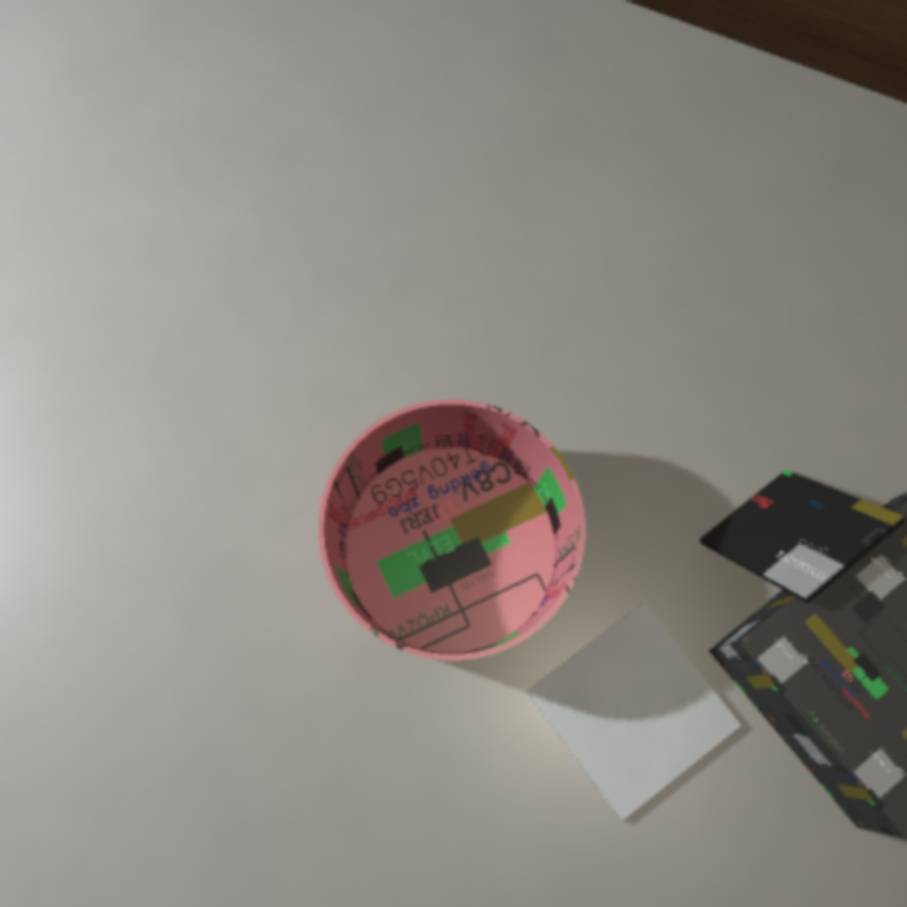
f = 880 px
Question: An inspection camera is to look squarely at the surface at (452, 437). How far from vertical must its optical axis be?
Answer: 83°

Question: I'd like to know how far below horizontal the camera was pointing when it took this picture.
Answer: 73°

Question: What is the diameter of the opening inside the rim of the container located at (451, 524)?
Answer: 0.12 m

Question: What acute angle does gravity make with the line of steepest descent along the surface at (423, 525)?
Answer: 90°

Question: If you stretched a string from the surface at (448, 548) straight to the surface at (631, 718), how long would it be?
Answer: 0.13 m

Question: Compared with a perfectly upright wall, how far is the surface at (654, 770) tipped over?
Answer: 90°

